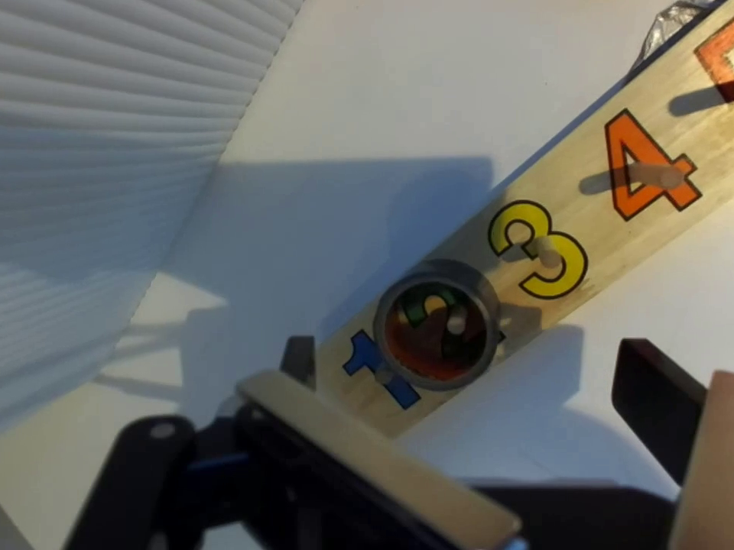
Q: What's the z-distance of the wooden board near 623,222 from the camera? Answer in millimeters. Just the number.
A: 207
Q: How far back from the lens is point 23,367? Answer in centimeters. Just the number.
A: 21.1
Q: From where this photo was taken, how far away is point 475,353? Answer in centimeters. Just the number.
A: 21.9
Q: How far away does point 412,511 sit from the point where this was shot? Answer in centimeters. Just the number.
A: 7.7
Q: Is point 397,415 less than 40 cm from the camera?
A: yes
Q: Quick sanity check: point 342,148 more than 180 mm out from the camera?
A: yes
